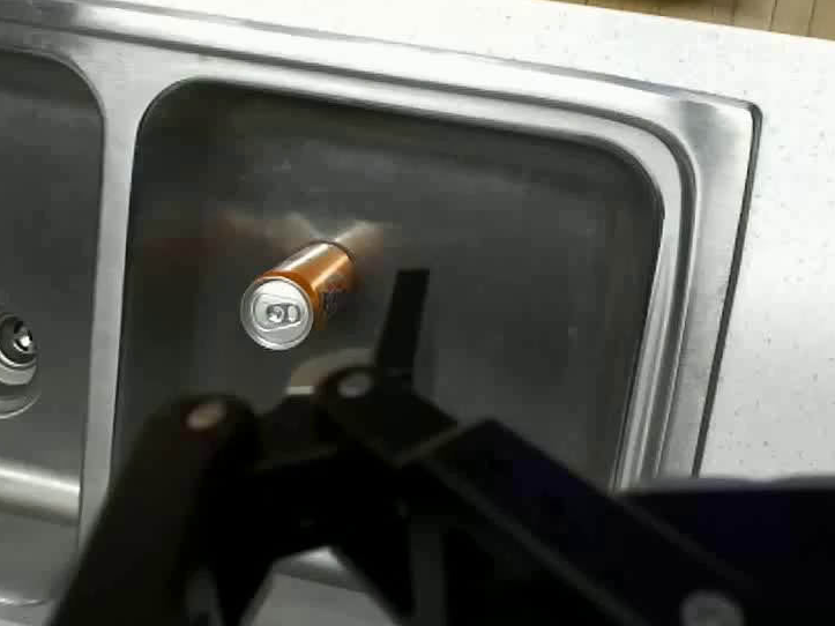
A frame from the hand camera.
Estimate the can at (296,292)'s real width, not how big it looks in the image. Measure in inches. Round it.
2 inches
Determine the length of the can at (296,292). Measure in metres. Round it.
0.11 metres
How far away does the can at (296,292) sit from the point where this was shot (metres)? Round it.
0.62 metres
